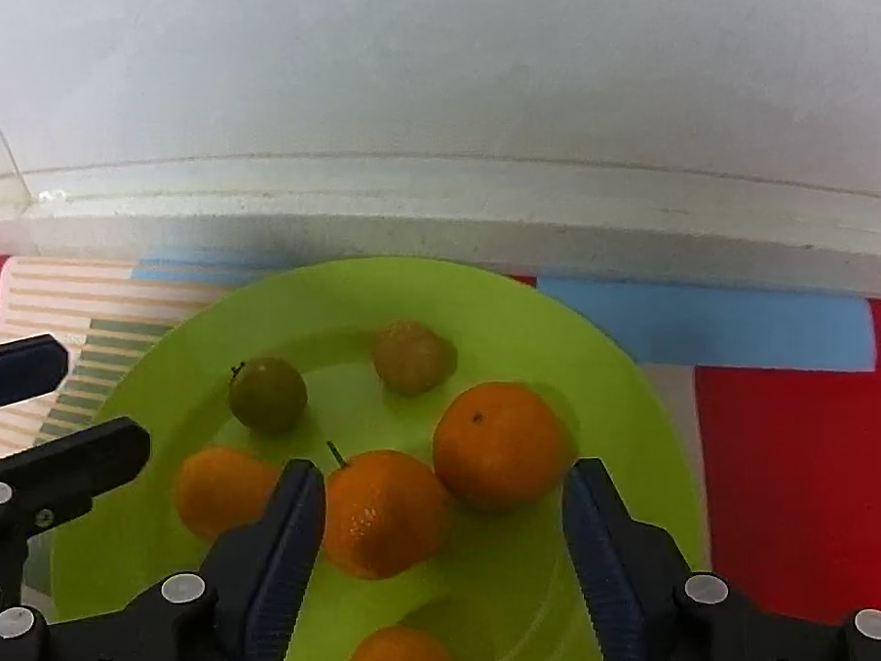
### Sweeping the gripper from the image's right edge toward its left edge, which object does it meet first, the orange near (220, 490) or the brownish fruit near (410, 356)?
the brownish fruit

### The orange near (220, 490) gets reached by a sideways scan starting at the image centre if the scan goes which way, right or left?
left

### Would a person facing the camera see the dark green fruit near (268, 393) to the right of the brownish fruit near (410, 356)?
yes

